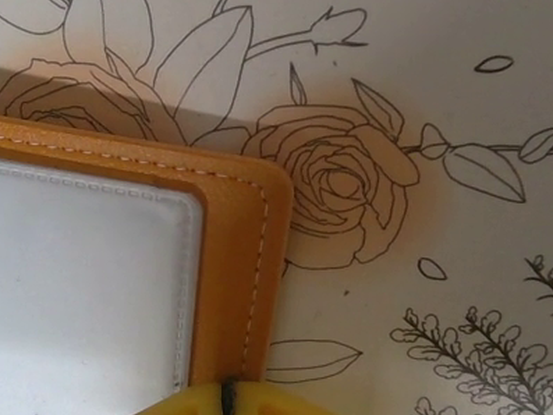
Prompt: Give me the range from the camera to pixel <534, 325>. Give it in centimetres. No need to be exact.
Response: 8 cm

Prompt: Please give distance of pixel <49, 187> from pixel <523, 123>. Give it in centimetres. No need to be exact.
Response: 7 cm

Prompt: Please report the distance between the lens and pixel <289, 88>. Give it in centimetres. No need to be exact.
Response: 8 cm

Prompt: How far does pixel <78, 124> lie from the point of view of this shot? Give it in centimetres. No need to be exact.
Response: 9 cm

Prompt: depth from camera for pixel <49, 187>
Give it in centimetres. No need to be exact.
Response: 8 cm

